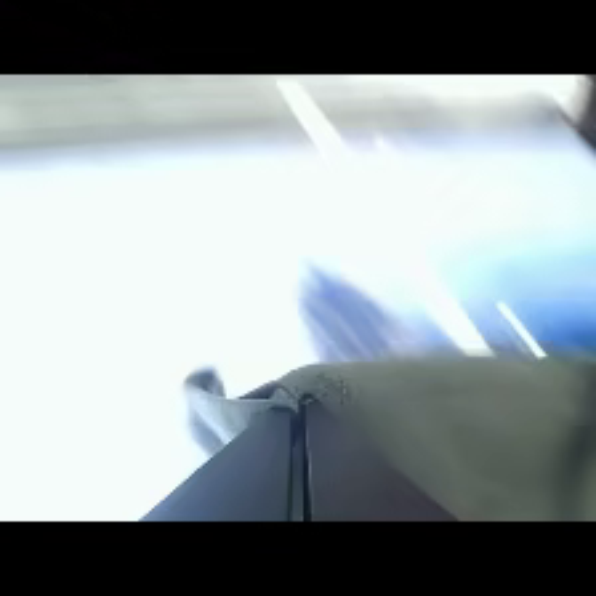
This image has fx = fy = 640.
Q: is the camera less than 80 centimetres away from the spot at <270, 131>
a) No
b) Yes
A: a)
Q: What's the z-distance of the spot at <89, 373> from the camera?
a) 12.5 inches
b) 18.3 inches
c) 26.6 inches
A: c)
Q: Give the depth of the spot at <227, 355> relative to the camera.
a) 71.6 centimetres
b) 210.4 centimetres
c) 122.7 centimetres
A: a)
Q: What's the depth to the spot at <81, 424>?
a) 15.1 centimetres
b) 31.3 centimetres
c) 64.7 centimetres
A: c)
